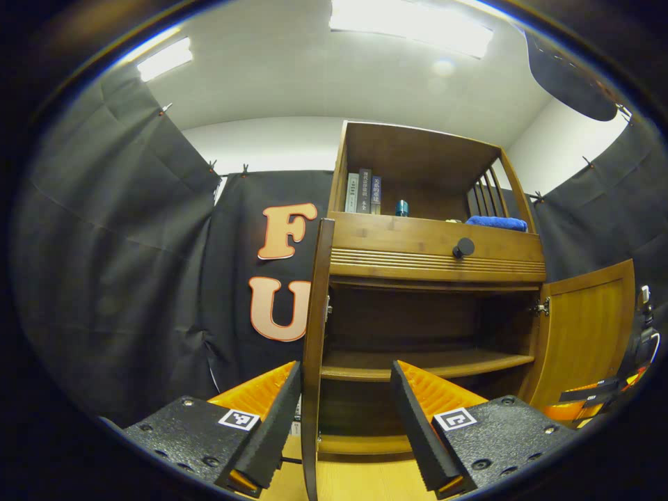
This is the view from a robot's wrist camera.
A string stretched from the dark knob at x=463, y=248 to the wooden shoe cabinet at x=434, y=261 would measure 2.3 inches.
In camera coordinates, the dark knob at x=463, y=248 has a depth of 13.3 inches.
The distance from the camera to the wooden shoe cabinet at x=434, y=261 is 14.2 inches.
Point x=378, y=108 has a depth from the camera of 74.4 inches.
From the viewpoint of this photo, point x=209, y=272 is 36.8 inches away.
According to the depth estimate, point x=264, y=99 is 70.7 inches from the camera.
